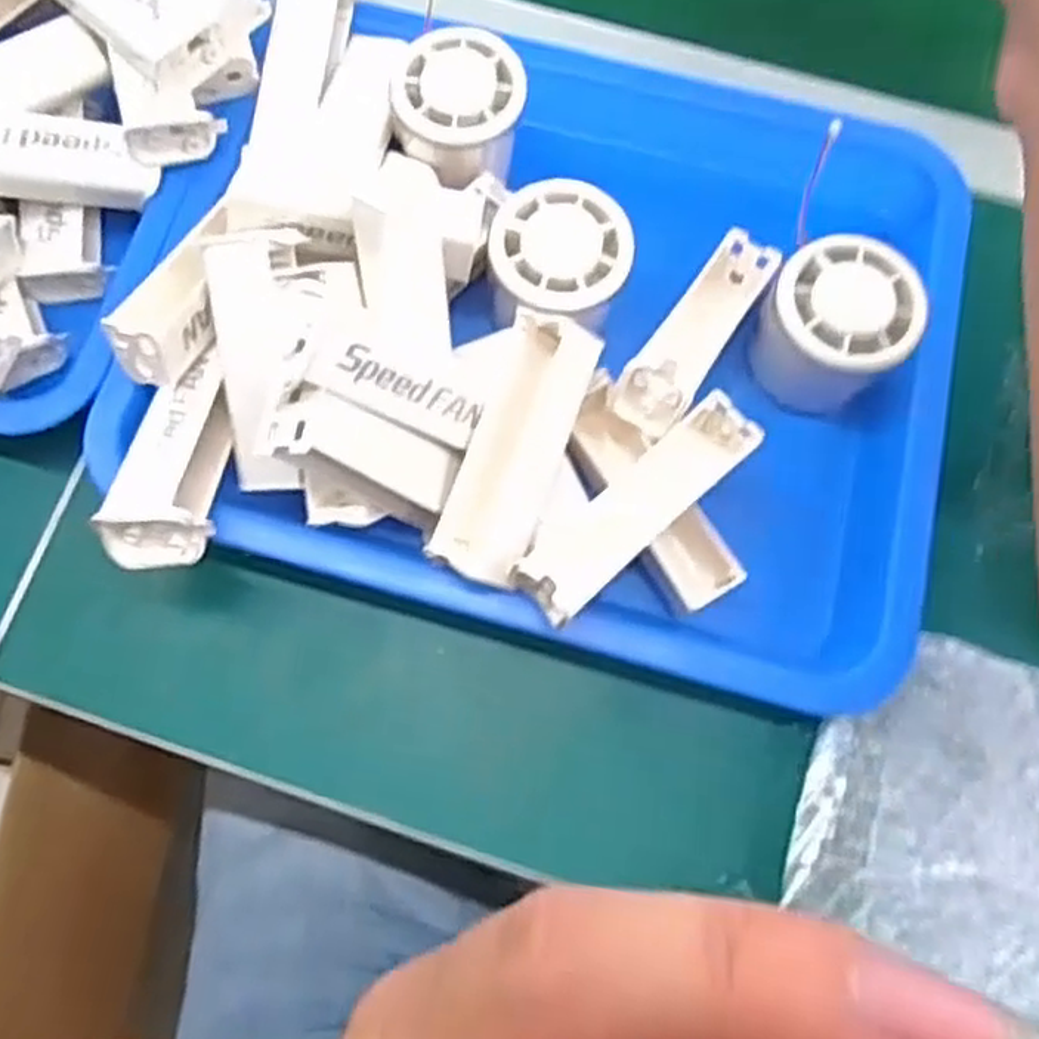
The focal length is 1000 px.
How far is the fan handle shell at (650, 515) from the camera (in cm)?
37.2
